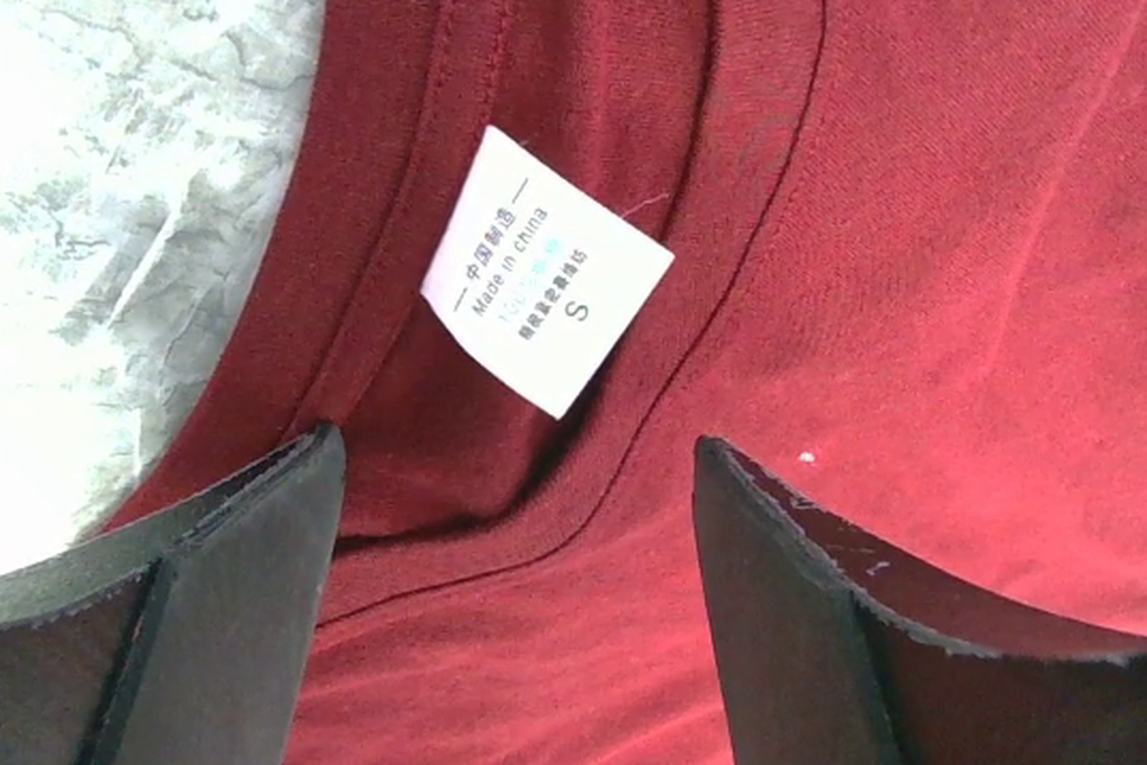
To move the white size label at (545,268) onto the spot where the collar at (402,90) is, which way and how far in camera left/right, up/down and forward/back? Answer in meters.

0.020 left, 0.025 up, 0.007 back

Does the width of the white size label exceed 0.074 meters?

no

